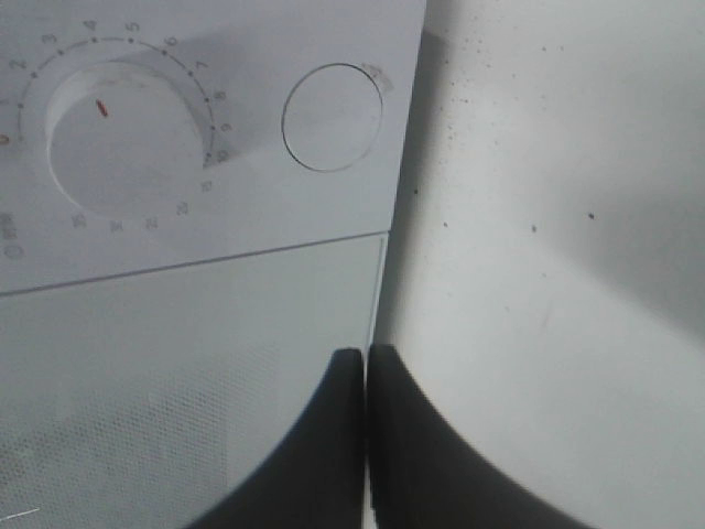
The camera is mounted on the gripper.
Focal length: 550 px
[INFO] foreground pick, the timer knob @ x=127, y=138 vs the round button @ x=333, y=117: the timer knob
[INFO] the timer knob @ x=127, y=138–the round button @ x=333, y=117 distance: 2.5 in
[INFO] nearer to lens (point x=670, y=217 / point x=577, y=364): point x=670, y=217
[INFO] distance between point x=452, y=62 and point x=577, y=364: 4.1 in
